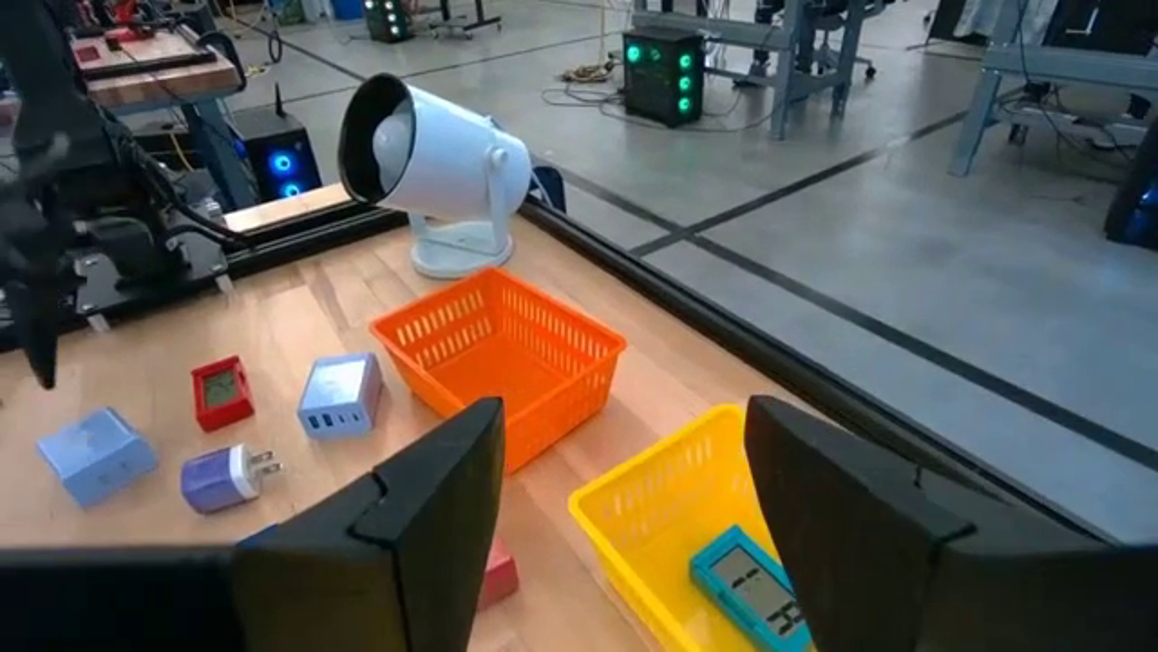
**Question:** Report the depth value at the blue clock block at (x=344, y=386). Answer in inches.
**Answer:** 16.1 inches.

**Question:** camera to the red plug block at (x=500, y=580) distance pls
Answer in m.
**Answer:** 0.294 meters.

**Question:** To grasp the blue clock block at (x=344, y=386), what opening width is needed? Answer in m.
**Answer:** 0.050 meters.

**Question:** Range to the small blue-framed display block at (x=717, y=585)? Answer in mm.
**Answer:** 286 millimeters.

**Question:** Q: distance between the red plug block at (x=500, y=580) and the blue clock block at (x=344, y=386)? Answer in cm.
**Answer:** 18.8 centimeters.

